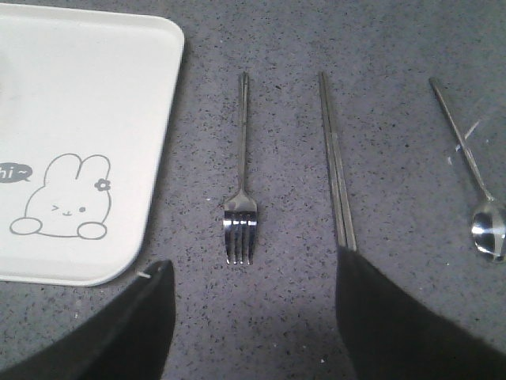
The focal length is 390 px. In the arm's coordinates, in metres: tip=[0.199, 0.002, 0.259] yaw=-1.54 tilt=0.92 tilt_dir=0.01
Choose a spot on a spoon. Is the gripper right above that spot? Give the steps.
Spoon: at (489, 215)
Spot straight below the gripper: (256, 362)
Gap right in the image ≈ 0.176 m
Gap up in the image ≈ 0.098 m
Image right, in the arm's axes = (cos(yaw), sin(yaw)) = (cos(-1.54), sin(-1.54)) = (0.031, -1.000)
Image up, in the arm's axes = (-sin(yaw), cos(yaw)) = (1.000, 0.031)
Move = gap right × image right + gap up × image up = 0.176 × (0.031, -1.000) + 0.098 × (1.000, 0.031) = (0.103, -0.173) m
New position = tip + move = (0.199, 0.002) + (0.103, -0.173) = (0.302, -0.171) m
Distance to move = √(0.103² + (-0.173)²) = 0.201 m
Lined up (within 0.02 m)? 0.201 ≥ 0.02, so no
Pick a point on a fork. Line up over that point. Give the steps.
Fork: at (239, 221)
Spot straight below the gripper: (256, 362)
Gap right in the image ≈ -0.010 m
Gap up in the image ≈ 0.091 m
Image right, in the arm's axes = (cos(yaw), sin(yaw)) = (cos(-1.54), sin(-1.54)) = (0.031, -1.000)
Image up, in the arm's axes = (-sin(yaw), cos(yaw)) = (1.000, 0.031)
Move = gap right × image right + gap up × image up = -0.010 × (0.031, -1.000) + 0.091 × (1.000, 0.031) = (0.091, 0.013) m
New position = tip + move = (0.199, 0.002) + (0.091, 0.013) = (0.290, 0.015) m
Distance to move = √(0.091² + 0.013²) = 0.092 m
Lined up to begin with (within 0.02 m)? 0.092 ≥ 0.02, so no
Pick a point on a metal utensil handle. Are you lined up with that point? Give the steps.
Metal utensil handle: at (435, 82)
Spot straight below the gripper: (256, 362)
Gap right in the image ≈ 0.176 m
Gap up in the image ≈ 0.243 m
Image right, in the arm's axes = (cos(yaw), sin(yaw)) = (cos(-1.54), sin(-1.54)) = (0.031, -1.000)
Image up, in the arm's axes = (-sin(yaw), cos(yaw)) = (1.000, 0.031)
Move = gap right × image right + gap up × image up = 0.176 × (0.031, -1.000) + 0.243 × (1.000, 0.031) = (0.248, -0.168) m
New position = tip + move = (0.199, 0.002) + (0.248, -0.168) = (0.447, -0.166) m
Distance to move = √(0.248² + (-0.168)²) = 0.300 m
Lined up (within 0.02 m)? 0.300 ≥ 0.02, so no
